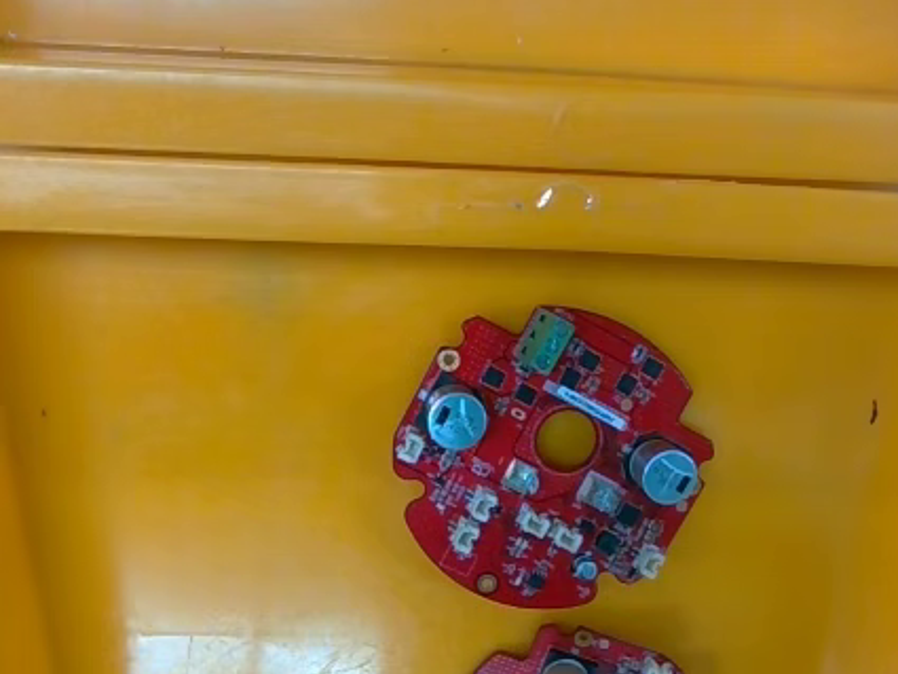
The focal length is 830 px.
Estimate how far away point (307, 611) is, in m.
0.27
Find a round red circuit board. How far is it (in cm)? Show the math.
Position in the image: (495, 512)
Endpoints: (482, 592), (616, 323)
Size in the image = sqrt((616 - 482)^2 + (592 - 323)^2) = 301 px
Real size: about 9.0 cm
Depth = focal length * real size / size in the image = 830 * 9.0 / 301 = 24.8 cm
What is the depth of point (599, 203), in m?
0.17
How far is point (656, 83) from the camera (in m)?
0.21
